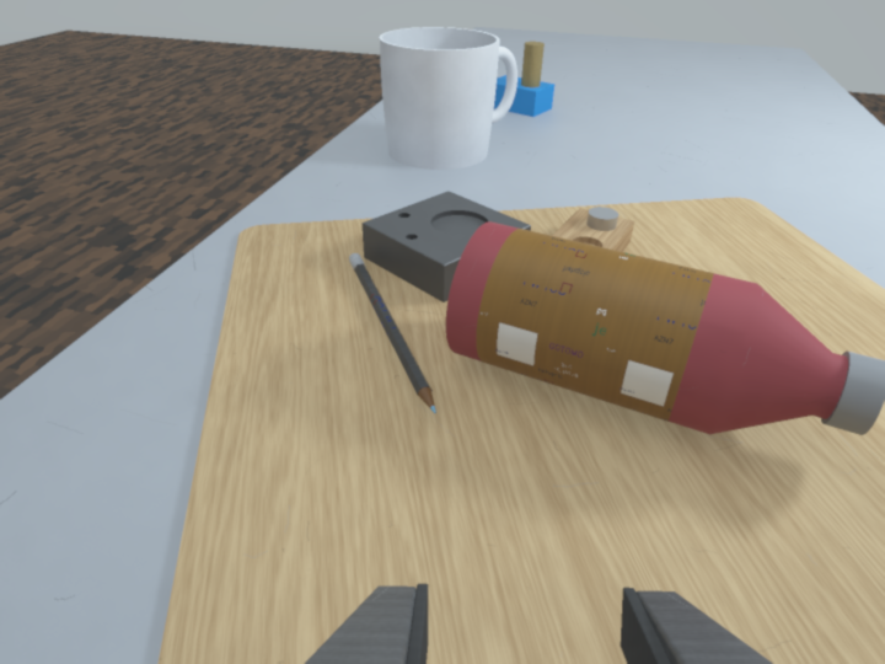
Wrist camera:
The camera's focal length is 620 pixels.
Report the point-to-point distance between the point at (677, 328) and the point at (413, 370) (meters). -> 0.117
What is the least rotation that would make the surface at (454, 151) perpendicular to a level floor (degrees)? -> 5
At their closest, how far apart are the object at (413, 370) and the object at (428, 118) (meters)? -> 0.172
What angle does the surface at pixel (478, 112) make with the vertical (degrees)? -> 3
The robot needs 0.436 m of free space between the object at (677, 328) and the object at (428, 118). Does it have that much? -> No
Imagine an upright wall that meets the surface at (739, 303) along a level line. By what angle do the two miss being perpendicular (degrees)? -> 16
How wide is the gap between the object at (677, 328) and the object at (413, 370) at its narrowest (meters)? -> 0.017
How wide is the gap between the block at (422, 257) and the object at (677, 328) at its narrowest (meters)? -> 0.027
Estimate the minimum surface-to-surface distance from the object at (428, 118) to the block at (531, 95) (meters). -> 0.077
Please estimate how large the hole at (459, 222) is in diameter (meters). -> 0.036
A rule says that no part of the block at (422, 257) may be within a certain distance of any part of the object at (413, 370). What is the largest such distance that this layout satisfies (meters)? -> 0.006
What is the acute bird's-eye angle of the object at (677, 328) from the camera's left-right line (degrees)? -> 27
